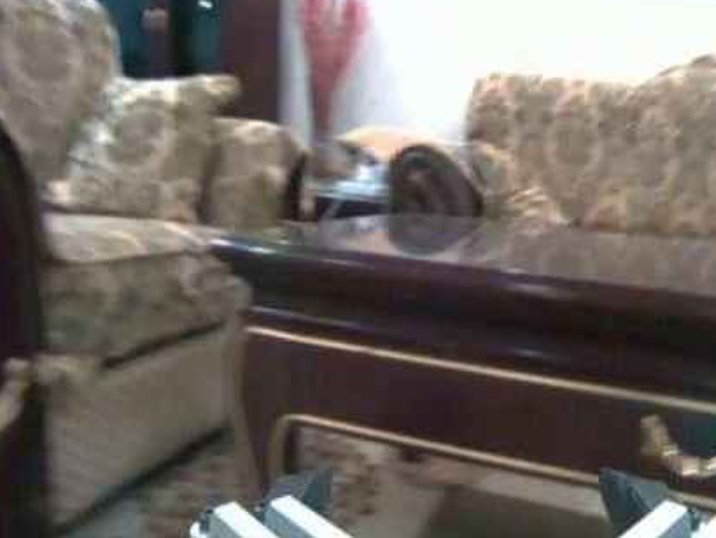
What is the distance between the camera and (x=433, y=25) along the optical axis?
9.446 feet

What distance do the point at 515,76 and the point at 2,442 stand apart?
6.862 ft

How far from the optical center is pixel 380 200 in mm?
2169

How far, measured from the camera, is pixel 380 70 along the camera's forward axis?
9.904 feet

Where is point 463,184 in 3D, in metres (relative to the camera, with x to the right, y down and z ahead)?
(0.370, -0.221, 1.970)

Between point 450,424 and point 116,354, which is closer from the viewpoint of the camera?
point 450,424

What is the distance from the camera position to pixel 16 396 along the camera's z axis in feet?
3.438

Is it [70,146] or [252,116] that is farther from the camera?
[252,116]

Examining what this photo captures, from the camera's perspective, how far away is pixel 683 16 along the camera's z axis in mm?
2391

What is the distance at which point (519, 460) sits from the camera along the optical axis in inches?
28.59

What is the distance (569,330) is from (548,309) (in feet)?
0.111

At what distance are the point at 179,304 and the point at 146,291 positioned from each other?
99 mm

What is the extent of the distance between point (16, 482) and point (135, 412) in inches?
10.65

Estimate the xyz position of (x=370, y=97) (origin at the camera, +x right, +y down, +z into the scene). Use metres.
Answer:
(0.074, -0.680, 3.055)

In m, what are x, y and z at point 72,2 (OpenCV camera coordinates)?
(-0.840, -0.594, 1.846)

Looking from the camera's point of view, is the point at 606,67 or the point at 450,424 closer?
the point at 450,424

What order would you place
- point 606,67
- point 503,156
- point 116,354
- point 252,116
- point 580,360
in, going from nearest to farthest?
point 580,360
point 116,354
point 503,156
point 606,67
point 252,116

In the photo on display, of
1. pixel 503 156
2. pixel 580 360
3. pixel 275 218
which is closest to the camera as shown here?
pixel 580 360

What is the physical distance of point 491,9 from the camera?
108.30 inches

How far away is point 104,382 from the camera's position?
1219 mm

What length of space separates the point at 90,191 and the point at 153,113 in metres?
0.229

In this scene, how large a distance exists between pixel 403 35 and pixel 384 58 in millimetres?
135

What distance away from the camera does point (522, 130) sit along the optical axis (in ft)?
7.900
